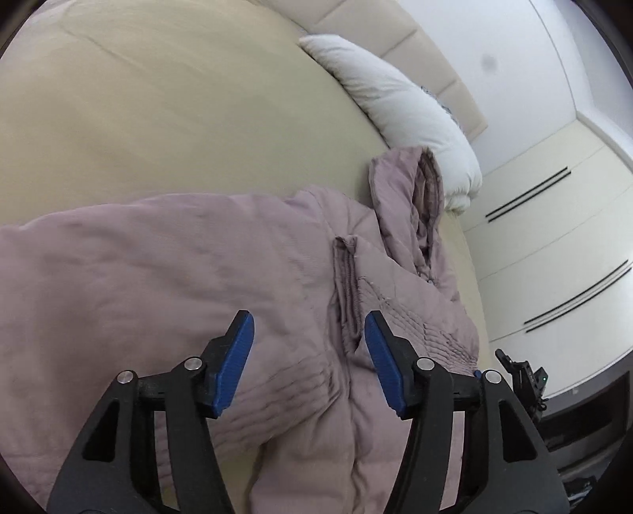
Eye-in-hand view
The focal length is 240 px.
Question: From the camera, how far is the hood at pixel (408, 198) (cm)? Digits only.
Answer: 31.1

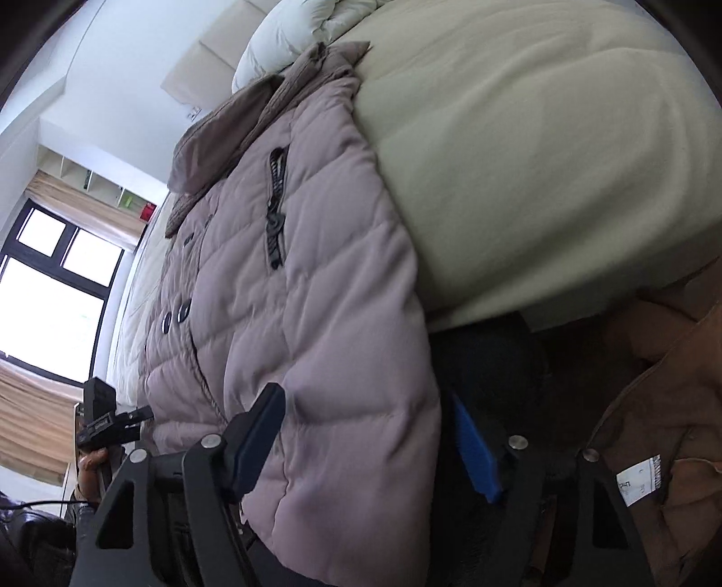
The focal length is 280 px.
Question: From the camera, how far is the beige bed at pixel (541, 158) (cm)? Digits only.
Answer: 8.3

